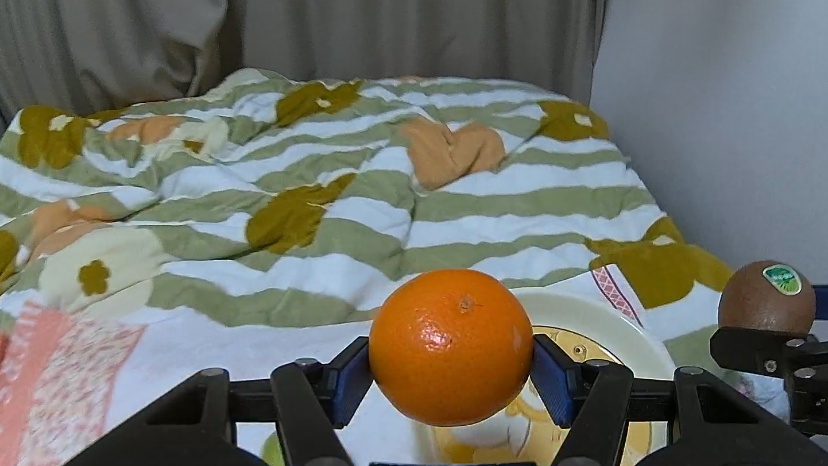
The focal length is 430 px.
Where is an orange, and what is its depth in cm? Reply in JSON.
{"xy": [450, 341], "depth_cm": 12.5}
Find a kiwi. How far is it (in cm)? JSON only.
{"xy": [766, 294], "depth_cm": 15.1}
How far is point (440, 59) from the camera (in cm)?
127.3
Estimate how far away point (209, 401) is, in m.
0.081
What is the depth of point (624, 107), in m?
1.097
